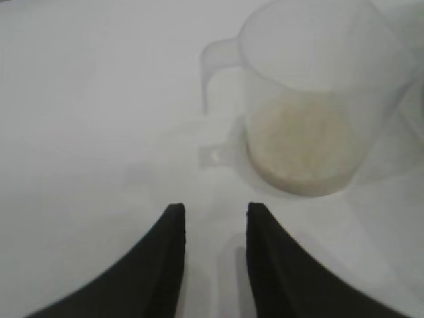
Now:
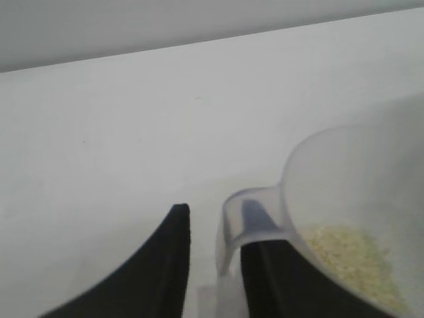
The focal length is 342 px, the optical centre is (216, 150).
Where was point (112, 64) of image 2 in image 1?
out of view
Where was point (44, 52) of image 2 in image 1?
out of view
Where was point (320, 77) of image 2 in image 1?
out of view
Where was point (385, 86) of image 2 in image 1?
out of view
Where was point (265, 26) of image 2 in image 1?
out of view
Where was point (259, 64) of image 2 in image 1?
out of view
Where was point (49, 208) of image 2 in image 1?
[97, 86]
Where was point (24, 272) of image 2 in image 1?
[80, 125]
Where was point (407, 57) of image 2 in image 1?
out of view
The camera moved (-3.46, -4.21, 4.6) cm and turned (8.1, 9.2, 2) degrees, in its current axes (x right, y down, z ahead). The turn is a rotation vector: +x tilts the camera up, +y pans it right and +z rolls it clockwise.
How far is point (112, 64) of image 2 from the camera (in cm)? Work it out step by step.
Match in image 1: out of view, so can't triangulate
Estimated depth ~ 31.3 cm
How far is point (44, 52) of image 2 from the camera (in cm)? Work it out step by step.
Match in image 1: out of view, so can't triangulate
Estimated depth ~ 30.8 cm
